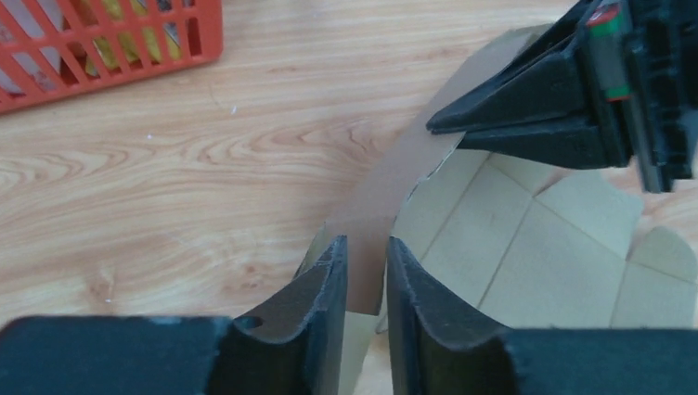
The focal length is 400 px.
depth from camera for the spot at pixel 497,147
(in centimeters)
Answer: 17.7cm
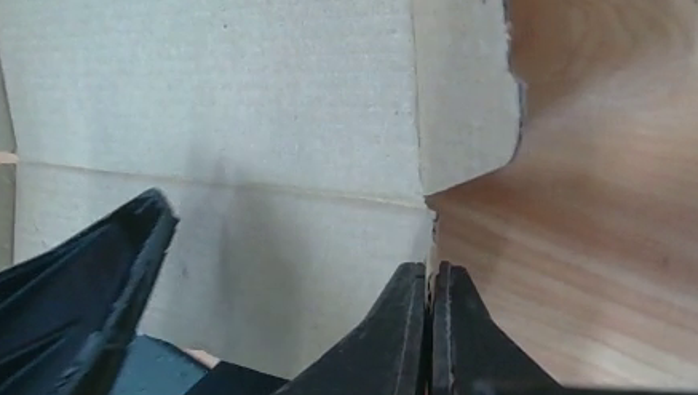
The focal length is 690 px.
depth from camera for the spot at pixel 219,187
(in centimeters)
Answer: 20.4cm
